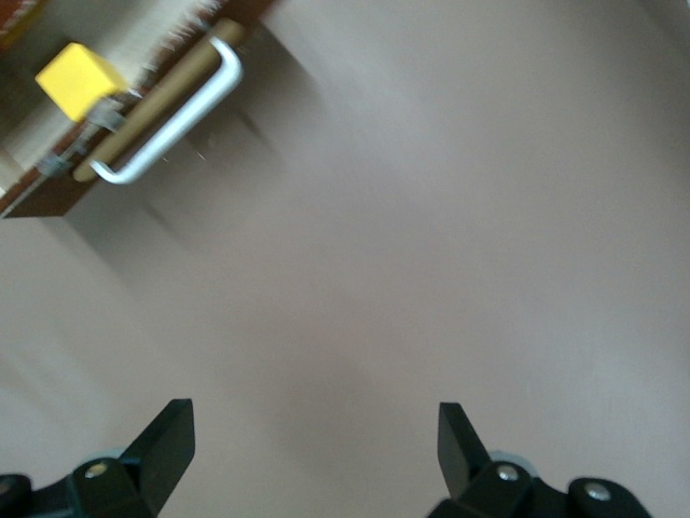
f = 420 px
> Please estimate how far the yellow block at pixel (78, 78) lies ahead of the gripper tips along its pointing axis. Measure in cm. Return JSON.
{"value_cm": 22.0}
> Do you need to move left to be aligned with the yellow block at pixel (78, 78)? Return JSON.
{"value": true}
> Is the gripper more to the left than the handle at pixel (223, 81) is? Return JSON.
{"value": false}
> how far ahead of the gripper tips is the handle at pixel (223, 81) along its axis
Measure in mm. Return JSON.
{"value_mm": 236}
